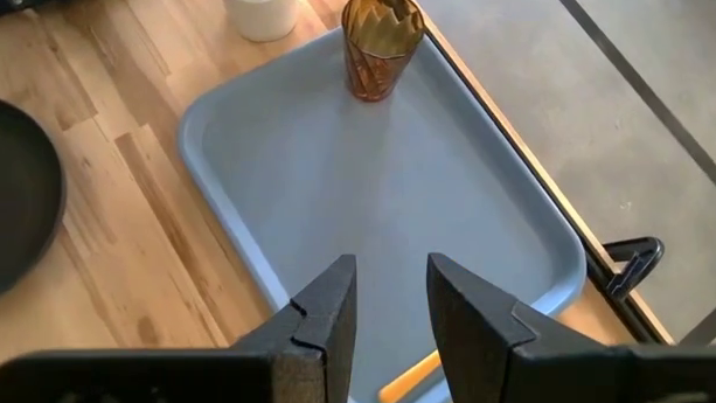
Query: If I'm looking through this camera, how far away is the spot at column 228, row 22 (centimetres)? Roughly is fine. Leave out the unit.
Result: 51
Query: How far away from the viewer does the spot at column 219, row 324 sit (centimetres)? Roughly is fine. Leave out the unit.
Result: 42
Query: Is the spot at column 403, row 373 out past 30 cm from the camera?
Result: Yes
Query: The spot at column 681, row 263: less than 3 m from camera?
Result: Yes
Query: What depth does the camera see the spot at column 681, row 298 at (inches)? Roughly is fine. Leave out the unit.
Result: 55
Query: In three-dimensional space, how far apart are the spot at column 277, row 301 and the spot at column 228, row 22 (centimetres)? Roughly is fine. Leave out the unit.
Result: 38
